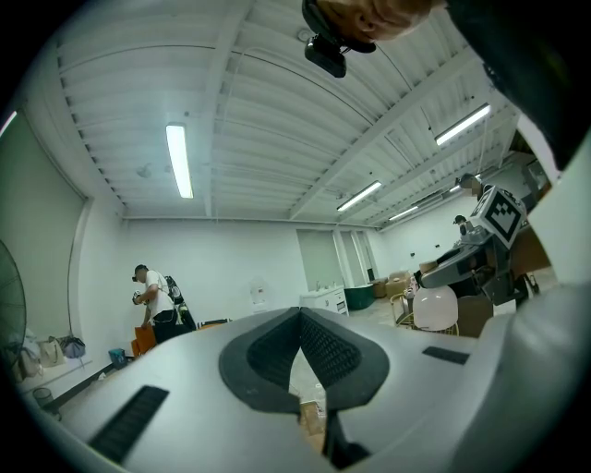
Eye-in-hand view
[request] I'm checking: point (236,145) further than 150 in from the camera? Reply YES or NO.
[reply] NO
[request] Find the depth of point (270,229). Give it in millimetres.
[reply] 3489 mm
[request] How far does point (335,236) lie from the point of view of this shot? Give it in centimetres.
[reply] 466.3 cm
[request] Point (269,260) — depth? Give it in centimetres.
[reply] 321.2 cm
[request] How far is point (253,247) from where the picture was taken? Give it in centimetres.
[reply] 313.0 cm
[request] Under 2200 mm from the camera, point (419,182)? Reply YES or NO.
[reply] NO
